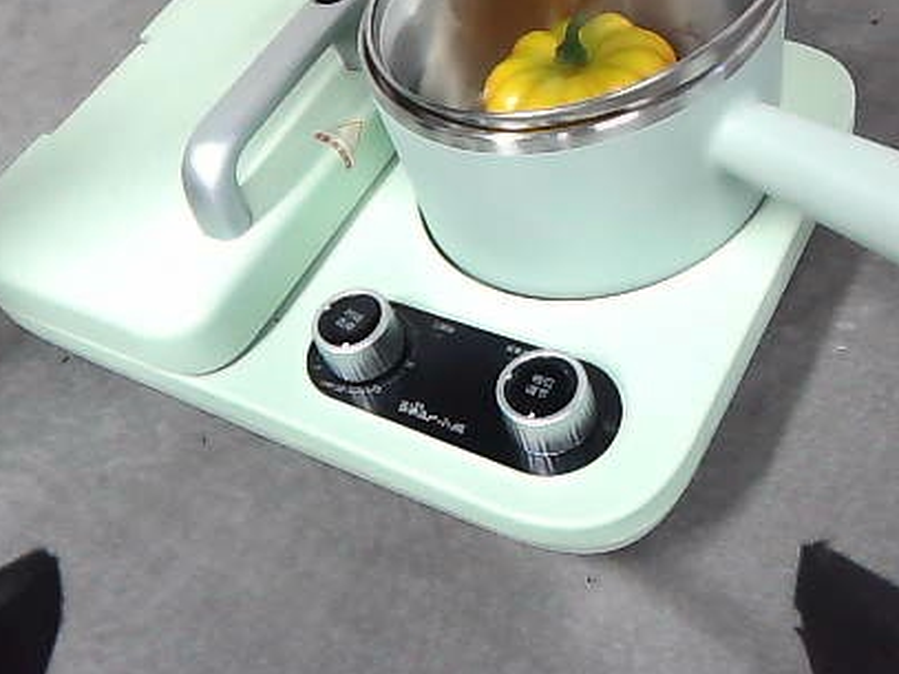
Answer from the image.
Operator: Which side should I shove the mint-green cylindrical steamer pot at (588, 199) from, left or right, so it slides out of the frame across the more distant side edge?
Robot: Right
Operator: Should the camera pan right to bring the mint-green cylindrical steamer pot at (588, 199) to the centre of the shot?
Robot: Yes
